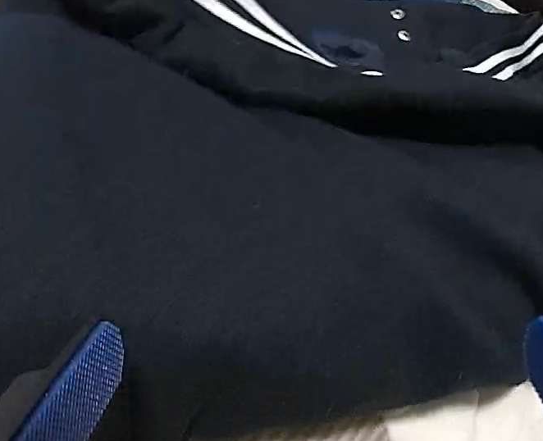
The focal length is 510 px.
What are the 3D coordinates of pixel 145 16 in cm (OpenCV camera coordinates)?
(-6.9, -10.7, 24.9)

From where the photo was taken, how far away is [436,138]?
28.0 centimetres

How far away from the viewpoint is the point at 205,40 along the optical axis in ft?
0.847

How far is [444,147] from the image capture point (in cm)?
28.1

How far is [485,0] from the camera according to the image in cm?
68.3

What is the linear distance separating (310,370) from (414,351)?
0.052 meters

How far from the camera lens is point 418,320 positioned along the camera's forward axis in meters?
0.211

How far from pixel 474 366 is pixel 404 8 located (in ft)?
1.150

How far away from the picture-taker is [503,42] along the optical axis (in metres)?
0.442

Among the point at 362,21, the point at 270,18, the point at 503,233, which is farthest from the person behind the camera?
the point at 362,21

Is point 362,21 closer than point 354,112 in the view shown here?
No

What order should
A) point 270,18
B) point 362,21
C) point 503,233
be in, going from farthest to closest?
point 362,21 → point 270,18 → point 503,233

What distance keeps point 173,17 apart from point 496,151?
205mm

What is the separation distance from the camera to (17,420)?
0.253ft

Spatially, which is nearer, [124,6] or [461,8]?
[124,6]

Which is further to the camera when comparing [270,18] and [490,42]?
[490,42]

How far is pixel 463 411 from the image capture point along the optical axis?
0.252 m

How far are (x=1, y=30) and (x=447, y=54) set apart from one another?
1.183ft

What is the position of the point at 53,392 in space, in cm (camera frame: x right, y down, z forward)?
(-4.3, 3.4, 8.8)

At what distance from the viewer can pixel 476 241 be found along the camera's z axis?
0.231m

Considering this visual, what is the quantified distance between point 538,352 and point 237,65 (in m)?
0.206

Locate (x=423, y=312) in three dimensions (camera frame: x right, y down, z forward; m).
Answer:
(0.066, 0.041, 0.211)

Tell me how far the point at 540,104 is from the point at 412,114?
0.087 m
